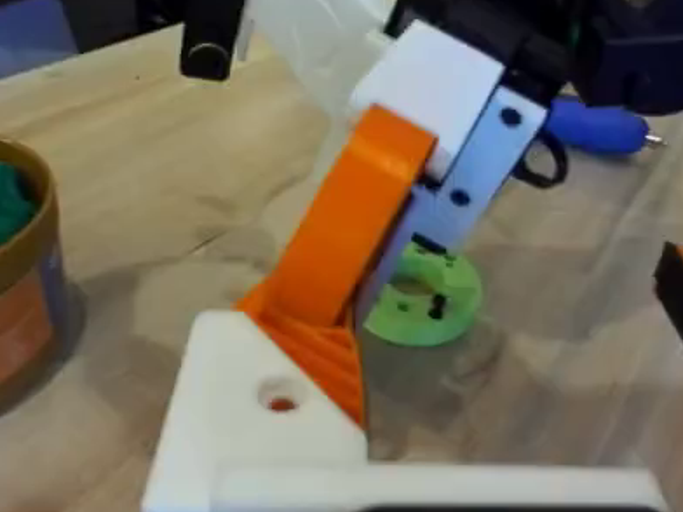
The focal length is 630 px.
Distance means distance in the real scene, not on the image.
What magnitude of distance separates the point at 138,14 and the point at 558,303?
2817 mm

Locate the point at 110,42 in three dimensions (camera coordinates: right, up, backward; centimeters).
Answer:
(-98.6, 91.5, -273.5)

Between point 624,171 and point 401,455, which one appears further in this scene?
point 624,171

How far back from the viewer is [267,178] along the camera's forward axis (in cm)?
51.5

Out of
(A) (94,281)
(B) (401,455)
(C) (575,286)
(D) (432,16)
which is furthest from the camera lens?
(C) (575,286)

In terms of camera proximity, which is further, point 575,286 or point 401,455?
point 575,286

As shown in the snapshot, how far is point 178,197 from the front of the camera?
48.4cm

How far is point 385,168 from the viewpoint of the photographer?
144 mm

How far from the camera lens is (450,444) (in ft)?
1.097

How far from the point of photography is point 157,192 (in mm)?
488

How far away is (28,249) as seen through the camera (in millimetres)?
291

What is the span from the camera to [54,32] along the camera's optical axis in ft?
5.219

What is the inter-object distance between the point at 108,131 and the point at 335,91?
1.151ft

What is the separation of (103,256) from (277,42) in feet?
0.709

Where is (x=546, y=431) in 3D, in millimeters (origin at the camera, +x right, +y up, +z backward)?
(112, -96, -346)

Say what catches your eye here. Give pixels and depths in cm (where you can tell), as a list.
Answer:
- blue screwdriver [596,124]: 56.5 cm
- orange wedge [349,239]: 14.2 cm
- holder [420,328]: 37.6 cm
- bright green ring disc [422,291]

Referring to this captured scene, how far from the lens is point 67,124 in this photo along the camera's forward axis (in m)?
0.555

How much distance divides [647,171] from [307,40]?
429 millimetres
